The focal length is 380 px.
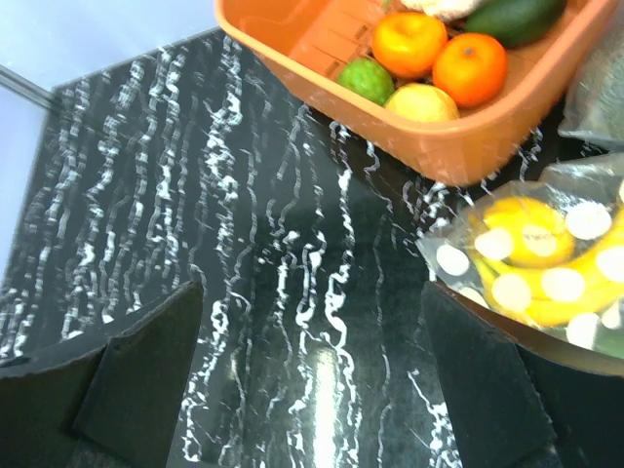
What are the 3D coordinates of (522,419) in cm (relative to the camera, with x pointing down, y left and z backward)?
(3.7, -4.2, -7.8)

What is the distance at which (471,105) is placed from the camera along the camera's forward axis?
0.416 metres

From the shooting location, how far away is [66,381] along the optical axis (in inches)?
2.67

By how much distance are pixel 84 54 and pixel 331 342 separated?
0.775 m

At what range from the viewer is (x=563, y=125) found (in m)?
0.336

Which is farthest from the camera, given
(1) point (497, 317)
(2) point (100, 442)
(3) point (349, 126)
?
(3) point (349, 126)

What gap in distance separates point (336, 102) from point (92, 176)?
1.834ft

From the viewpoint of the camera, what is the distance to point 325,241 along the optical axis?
488 millimetres

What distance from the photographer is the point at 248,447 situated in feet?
1.503

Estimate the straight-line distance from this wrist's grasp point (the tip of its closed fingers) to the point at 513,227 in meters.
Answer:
0.235

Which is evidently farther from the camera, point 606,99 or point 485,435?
point 606,99

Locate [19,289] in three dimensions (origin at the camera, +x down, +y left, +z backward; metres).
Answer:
(0.097, 0.565, -0.721)

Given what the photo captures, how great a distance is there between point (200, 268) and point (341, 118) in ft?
0.962

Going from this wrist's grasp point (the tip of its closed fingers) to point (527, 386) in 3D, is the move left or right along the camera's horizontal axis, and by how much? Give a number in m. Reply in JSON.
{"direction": "right", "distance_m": 0.044}

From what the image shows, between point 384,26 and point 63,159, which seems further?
point 63,159

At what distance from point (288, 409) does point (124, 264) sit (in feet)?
1.205

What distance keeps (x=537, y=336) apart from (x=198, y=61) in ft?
2.412

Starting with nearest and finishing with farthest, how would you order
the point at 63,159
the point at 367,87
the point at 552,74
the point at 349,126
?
the point at 552,74
the point at 367,87
the point at 349,126
the point at 63,159

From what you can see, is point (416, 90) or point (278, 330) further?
point (278, 330)

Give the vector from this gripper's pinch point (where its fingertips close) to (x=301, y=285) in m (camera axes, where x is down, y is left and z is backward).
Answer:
(0.040, 0.016, -0.336)

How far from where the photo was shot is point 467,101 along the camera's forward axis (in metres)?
0.408

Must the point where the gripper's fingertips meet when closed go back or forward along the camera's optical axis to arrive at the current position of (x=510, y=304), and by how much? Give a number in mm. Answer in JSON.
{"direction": "forward", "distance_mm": 142}

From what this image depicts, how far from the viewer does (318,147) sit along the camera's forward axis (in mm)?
530

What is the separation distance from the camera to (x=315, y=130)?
0.540m

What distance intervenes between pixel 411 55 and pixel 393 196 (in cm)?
16.0

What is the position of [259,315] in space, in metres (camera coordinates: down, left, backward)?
(0.101, 0.073, -0.499)

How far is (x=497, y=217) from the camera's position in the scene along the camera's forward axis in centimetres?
32.5
